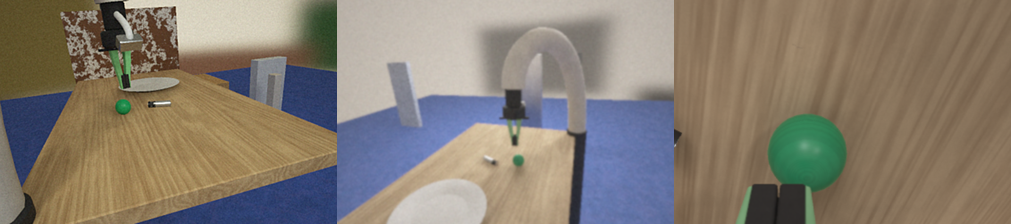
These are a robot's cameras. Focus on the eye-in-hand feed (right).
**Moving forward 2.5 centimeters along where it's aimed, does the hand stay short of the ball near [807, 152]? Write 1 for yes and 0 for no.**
1

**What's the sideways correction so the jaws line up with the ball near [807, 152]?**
Relative to the jaws, the side-to-side position of the ball near [807, 152] is 0.011 meters right.

